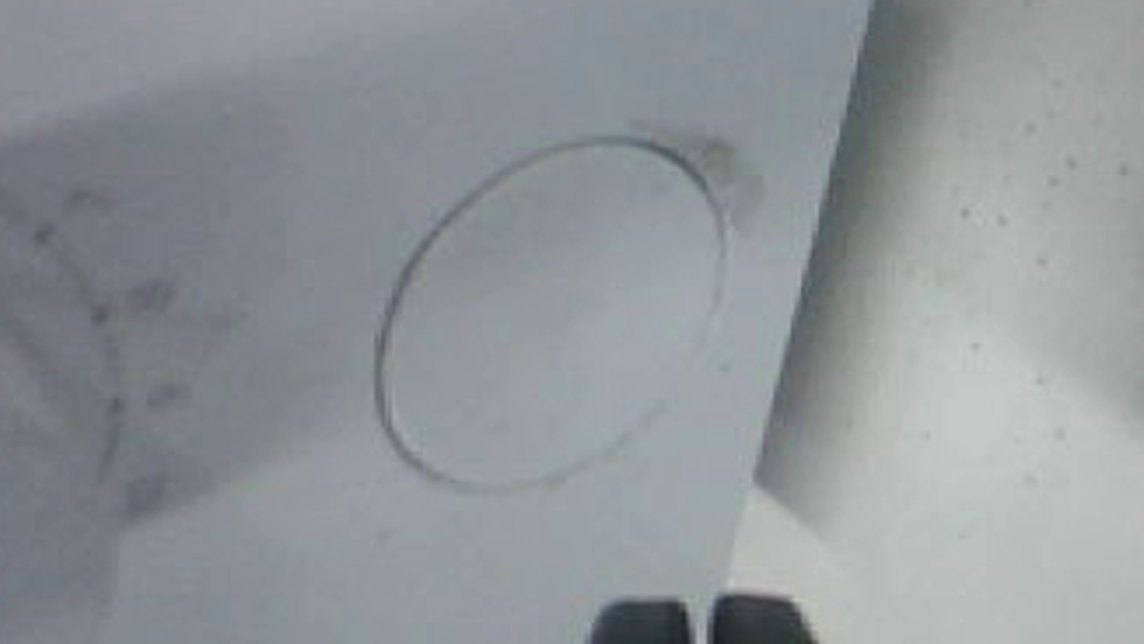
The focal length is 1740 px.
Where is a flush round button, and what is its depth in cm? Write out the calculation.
Position in the image: (558, 299)
Opposite edges: (411, 456), (690, 177)
Size in pixels = sqrt((690 - 411)^2 + (456 - 177)^2) = 395 px
Physical size: about 3.4 cm
Distance from the camera = focal length * physical size / size in pixels = 1740 * 3.4 / 395 = 15.0 cm
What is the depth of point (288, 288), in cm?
13.3
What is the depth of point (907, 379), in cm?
18.3
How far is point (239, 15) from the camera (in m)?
0.120
